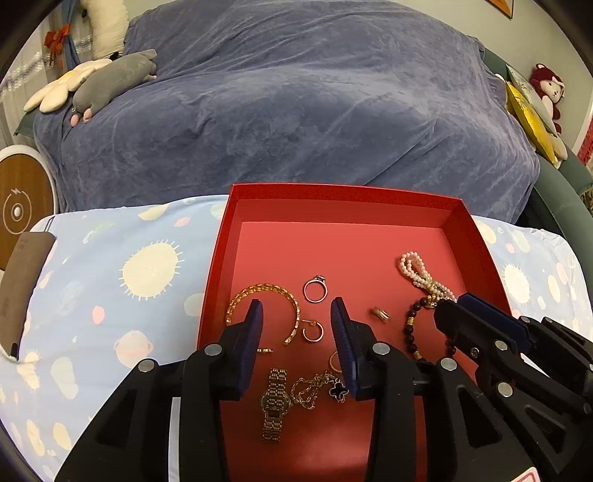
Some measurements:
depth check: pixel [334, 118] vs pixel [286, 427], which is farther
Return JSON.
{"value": "pixel [334, 118]"}
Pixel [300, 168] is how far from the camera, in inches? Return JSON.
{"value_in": 24.5}
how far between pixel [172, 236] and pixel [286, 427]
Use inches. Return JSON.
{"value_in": 8.0}
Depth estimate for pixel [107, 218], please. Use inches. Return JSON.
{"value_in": 8.8}
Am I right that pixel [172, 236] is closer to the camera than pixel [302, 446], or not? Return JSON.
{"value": false}
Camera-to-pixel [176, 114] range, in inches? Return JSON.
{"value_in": 19.9}
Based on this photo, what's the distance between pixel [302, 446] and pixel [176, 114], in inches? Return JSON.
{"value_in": 29.1}
